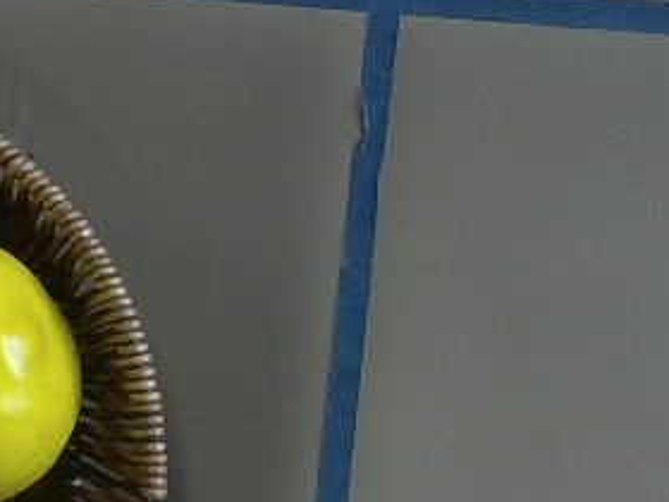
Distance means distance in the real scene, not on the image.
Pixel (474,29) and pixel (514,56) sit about 1.5 cm from each other.
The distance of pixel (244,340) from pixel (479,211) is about 8.4 cm.
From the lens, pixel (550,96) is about 34.1 cm away.
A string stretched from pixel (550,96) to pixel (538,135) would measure 1.2 cm.
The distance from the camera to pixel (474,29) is 34.2 cm.
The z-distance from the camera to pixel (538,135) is 34.1 cm.
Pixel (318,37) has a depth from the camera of 34.6 cm.
